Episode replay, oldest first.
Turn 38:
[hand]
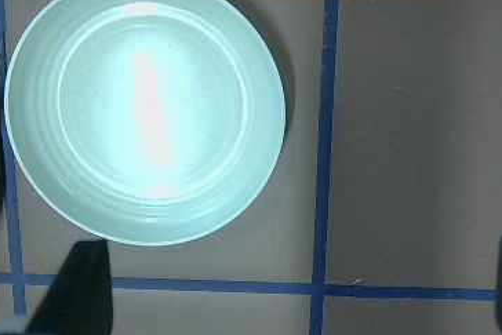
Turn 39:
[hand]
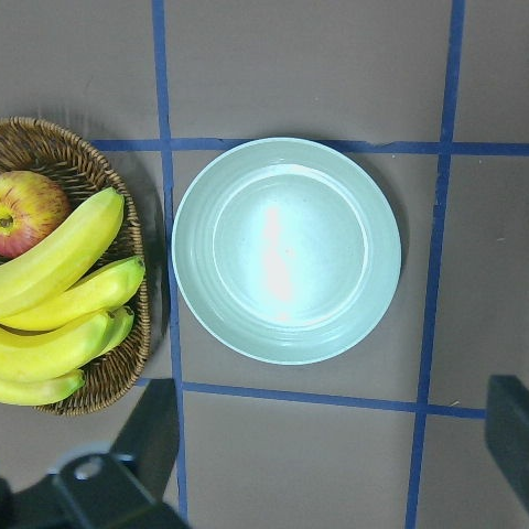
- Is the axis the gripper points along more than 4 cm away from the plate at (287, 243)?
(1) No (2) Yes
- (1) No
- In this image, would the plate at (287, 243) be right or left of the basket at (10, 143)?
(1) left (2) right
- (2) right
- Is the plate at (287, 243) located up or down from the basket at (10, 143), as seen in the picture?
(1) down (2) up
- (1) down
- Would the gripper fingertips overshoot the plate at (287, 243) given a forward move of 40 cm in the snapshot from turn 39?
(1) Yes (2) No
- (1) Yes
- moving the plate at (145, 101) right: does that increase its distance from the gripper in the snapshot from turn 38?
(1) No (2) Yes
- (1) No
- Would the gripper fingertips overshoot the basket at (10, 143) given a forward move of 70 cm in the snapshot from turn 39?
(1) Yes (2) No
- (1) Yes
